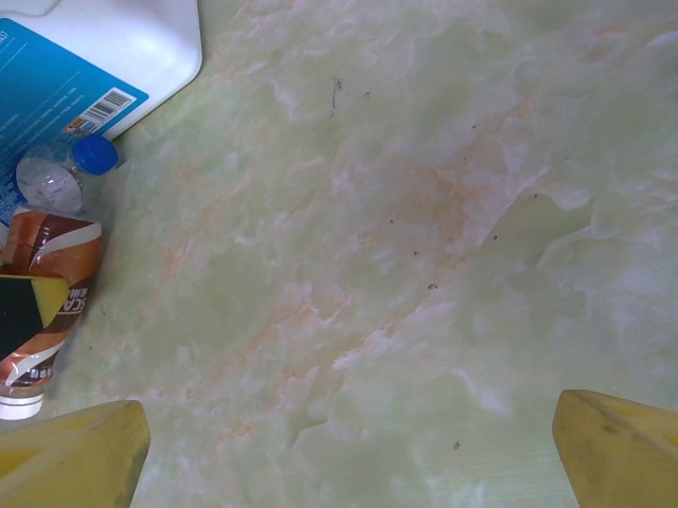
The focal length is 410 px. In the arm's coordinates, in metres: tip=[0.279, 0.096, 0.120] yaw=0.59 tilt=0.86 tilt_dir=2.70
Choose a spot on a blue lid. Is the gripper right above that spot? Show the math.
Blue lid: at (95, 153)
Going straight down, the gripper lands at: (474, 390)
Offset right in the picture ≈ -0.273 m
Offset up in the picture ≈ 0.184 m
Picture right, in the arm's axes = (cos(yaw), sin(yaw)) = (cos(0.59), sin(0.59)) = (0.831, 0.556)
Picture up, in the arm's axes = (-sin(yaw), cos(yaw)) = (-0.556, 0.831)
Move = offset right × picture right + offset up × picture up = -0.273 × (0.831, 0.556) + 0.184 × (-0.556, 0.831) = (-0.329, 0.001) m
New position = tip + move = (0.279, 0.096) + (-0.329, 0.001) = (-0.050, 0.097) m
Distance to move = √((-0.329)² + 0.001²) = 0.329 m
Lined up (within 0.02 m)? 0.329 ≥ 0.02, so no
